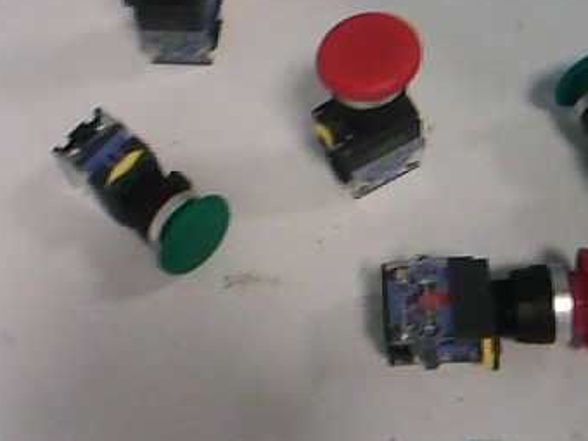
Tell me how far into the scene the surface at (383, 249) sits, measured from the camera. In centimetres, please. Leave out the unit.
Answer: 35.7
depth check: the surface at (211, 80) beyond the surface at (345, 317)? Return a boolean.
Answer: true
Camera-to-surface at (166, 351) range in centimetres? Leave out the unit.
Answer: 34.7
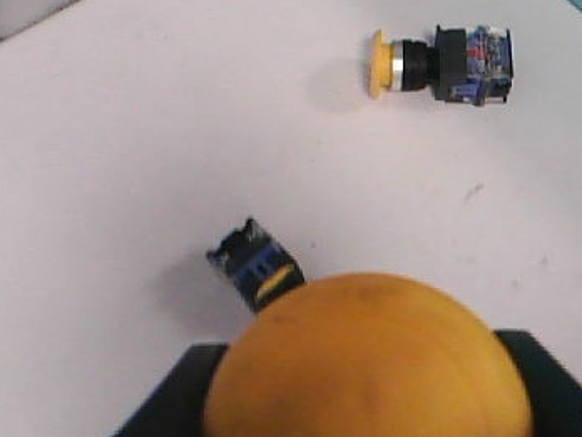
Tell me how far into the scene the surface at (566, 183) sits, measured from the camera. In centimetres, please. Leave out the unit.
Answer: 41.3
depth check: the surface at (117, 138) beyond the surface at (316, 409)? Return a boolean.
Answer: true
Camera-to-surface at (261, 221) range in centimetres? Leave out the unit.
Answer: 43.1
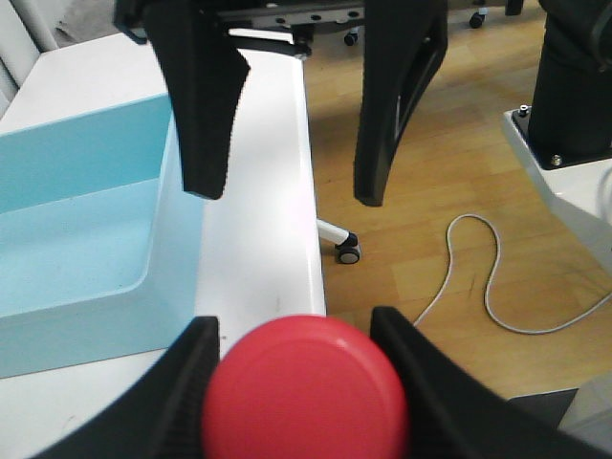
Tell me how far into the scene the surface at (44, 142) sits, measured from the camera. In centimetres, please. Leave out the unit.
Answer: 50.3
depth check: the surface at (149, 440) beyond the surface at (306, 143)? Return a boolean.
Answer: false
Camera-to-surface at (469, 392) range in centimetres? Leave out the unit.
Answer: 7.7
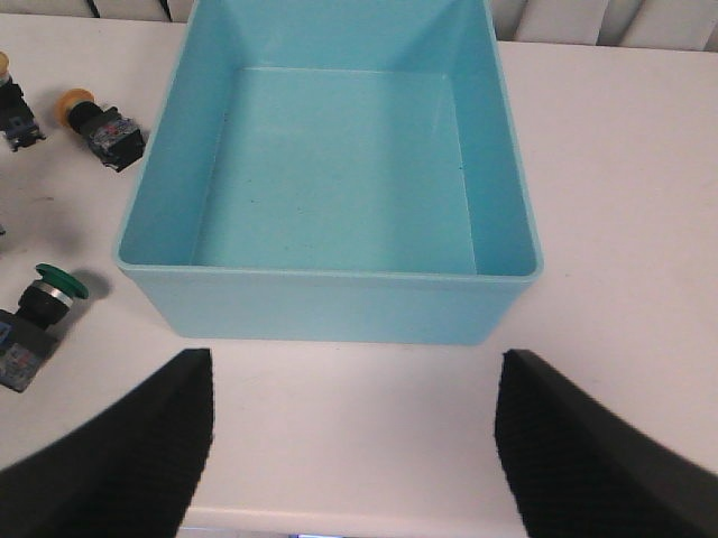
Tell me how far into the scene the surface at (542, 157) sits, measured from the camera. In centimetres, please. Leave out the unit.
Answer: 49.2
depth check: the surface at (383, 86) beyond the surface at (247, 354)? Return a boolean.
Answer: true
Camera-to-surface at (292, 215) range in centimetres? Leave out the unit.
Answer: 44.3
